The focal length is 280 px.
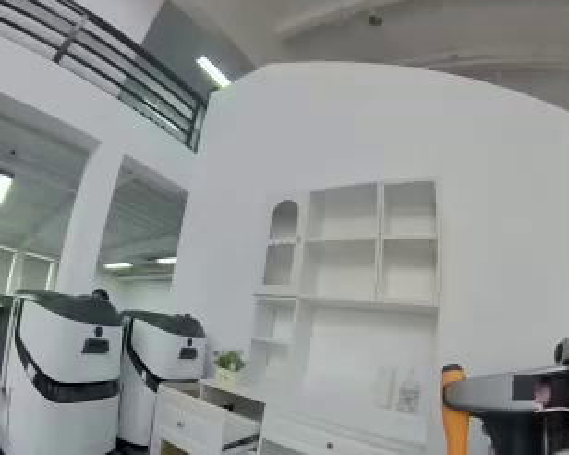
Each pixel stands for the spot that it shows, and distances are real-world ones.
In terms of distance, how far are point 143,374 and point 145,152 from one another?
192.2cm

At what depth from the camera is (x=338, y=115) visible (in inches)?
85.13

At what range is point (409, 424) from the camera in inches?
35.60

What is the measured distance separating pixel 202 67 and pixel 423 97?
254.2 centimetres

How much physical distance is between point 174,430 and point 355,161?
1844 mm

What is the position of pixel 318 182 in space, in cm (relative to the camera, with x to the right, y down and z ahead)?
(23.2, -31.1, 200.0)

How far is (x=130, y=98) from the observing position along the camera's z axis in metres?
2.57

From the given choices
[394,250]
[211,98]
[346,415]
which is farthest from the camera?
[211,98]

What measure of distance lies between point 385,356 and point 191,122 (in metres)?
3.06

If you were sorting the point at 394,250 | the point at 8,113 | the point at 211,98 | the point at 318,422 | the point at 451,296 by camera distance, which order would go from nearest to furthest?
the point at 318,422, the point at 451,296, the point at 394,250, the point at 8,113, the point at 211,98

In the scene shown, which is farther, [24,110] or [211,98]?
[211,98]

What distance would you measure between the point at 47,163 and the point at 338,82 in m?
3.04

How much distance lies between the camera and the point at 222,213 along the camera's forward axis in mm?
2406

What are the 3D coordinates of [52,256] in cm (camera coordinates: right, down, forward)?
(-418.6, 23.8, 410.9)

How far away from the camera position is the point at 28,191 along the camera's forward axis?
2866 millimetres

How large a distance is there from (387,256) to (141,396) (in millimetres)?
1622

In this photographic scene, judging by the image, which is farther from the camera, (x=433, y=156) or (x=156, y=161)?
(x=156, y=161)

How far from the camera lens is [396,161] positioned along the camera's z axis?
5.777 feet

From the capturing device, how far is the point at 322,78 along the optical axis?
2444 mm

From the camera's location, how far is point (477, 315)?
1.18 meters

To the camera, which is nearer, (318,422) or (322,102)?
(318,422)

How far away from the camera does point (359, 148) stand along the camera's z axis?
1946 mm

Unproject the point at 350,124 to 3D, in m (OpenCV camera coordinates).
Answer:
(0.465, -0.734, 2.073)
